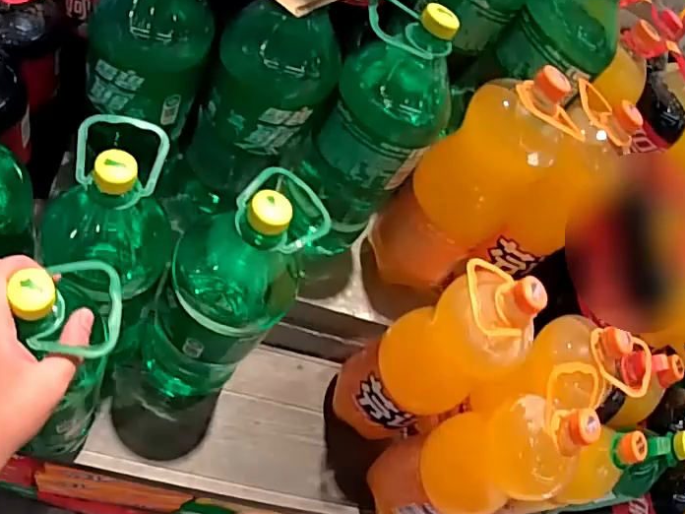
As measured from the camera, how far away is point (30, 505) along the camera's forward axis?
115.9 centimetres

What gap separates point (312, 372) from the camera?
0.746 meters

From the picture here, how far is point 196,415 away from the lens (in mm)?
652

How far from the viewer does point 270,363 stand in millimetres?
725

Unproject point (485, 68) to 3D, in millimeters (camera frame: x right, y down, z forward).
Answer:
(175, -210, 651)

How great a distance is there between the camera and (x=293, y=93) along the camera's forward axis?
50.6 centimetres

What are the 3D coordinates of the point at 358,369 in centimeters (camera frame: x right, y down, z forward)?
(1.9, 12.0, 65.4)

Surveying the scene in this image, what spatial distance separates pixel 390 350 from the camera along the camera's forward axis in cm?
60.6

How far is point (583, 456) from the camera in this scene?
0.623 metres

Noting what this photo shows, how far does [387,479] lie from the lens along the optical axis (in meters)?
0.673

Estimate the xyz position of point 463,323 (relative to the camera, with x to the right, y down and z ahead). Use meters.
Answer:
(0.112, 0.055, 0.540)

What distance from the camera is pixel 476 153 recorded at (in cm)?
54.8
